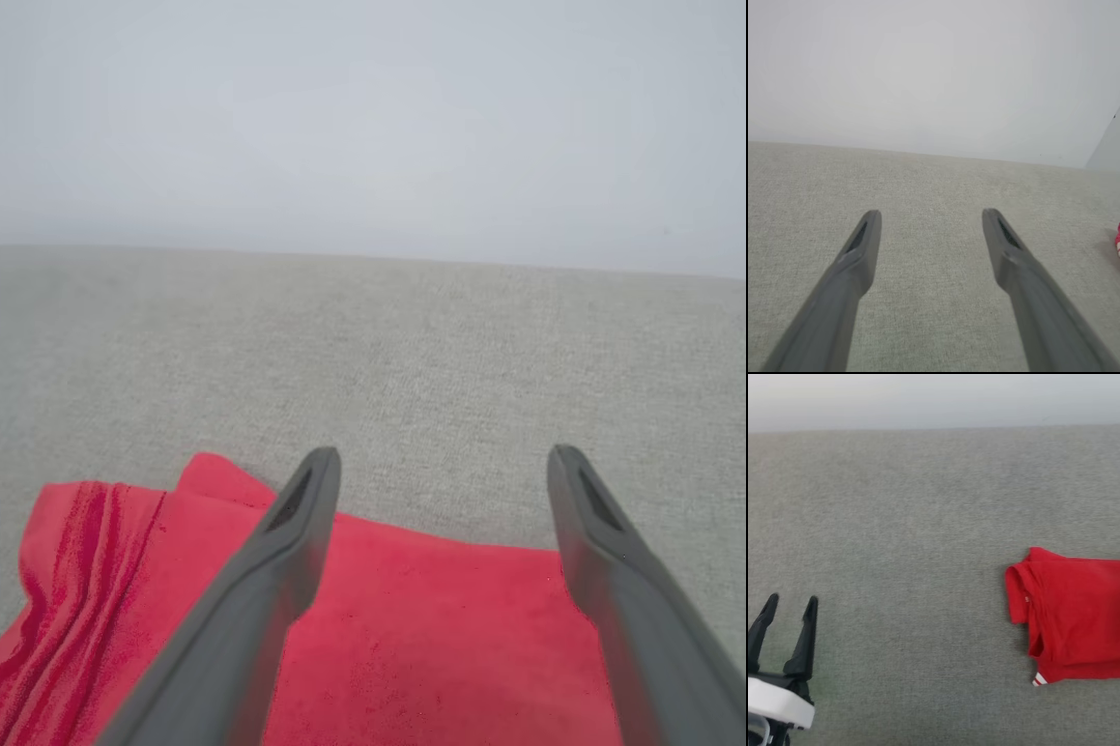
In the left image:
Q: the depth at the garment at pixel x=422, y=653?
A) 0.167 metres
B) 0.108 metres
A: A
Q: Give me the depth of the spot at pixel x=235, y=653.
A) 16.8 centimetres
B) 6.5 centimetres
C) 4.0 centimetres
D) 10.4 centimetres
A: B
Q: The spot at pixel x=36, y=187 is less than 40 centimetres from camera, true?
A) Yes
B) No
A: B
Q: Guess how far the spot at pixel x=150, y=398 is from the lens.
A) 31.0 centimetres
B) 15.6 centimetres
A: A
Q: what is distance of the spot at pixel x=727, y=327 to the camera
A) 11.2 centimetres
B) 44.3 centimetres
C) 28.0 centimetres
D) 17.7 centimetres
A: C
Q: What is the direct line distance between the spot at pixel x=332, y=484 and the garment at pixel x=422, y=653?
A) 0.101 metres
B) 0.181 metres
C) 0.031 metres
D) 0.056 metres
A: A
